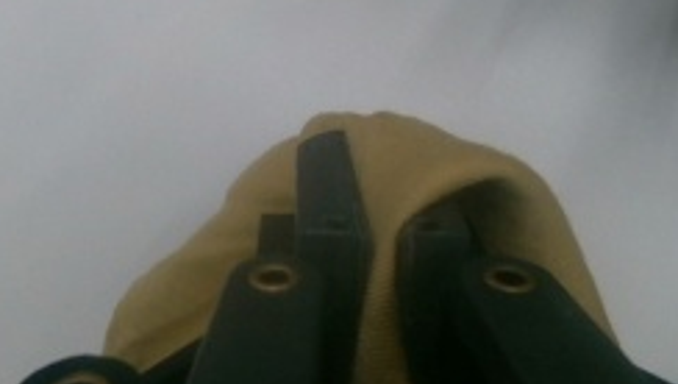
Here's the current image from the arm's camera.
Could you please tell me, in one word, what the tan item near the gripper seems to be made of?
Fabric

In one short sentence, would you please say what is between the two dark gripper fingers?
A fold of the tan cloth is between the two gripper fingers.

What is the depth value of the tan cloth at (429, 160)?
9.7 centimeters

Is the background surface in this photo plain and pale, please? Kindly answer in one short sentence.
Yes, the background surface is plain and pale.

